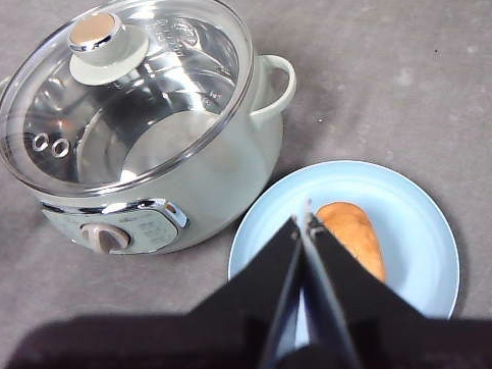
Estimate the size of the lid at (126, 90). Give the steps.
True size ≈ 23.1 cm
Opposite edges: (9, 169), (237, 17)
Size in pixels = √((237 − 9)² + (169 − 17)²) = 274 px
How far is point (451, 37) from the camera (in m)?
0.567
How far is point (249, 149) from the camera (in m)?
0.413
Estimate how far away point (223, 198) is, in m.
0.410
